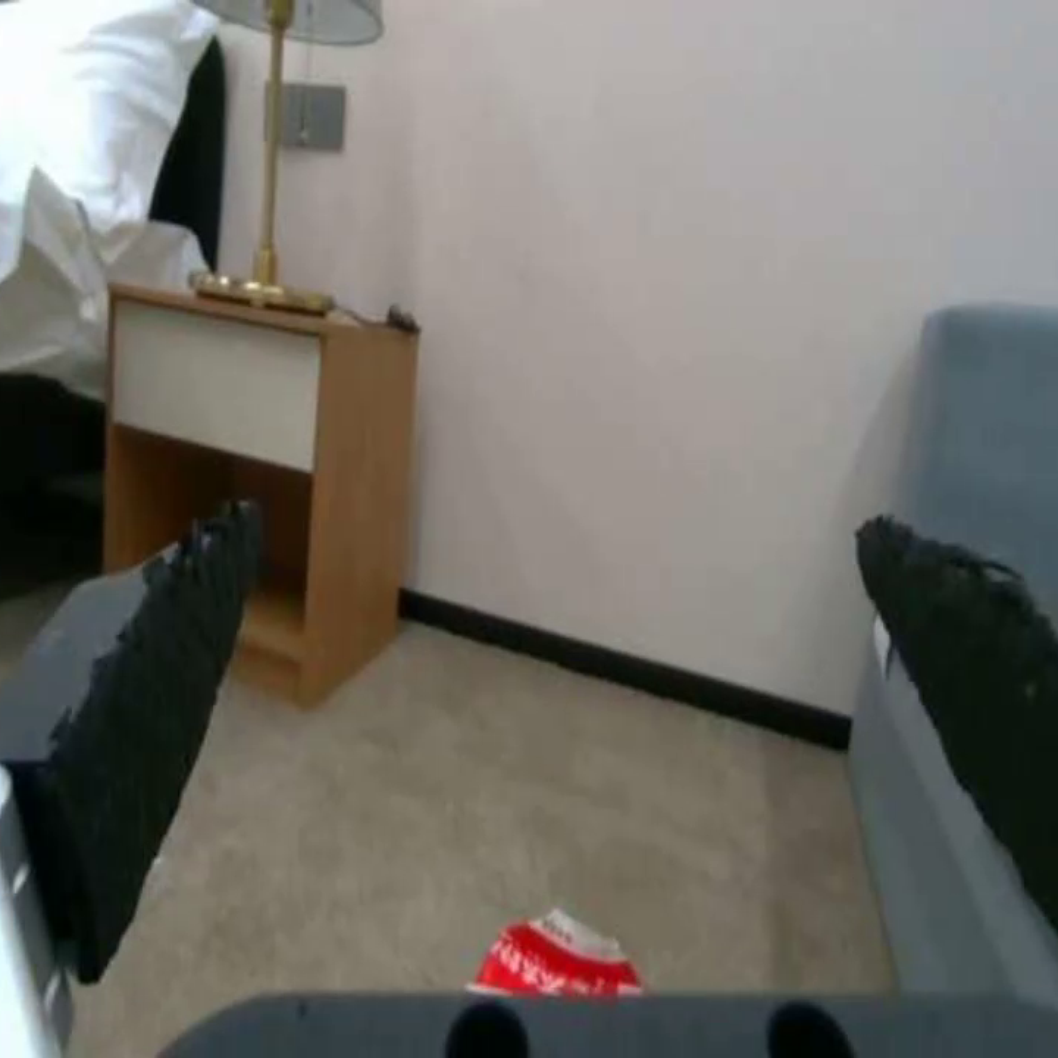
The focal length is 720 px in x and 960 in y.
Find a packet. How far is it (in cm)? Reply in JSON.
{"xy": [556, 954], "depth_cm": 71.5}
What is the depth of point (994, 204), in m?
1.09
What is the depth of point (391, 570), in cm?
132.6
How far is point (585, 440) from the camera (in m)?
1.32
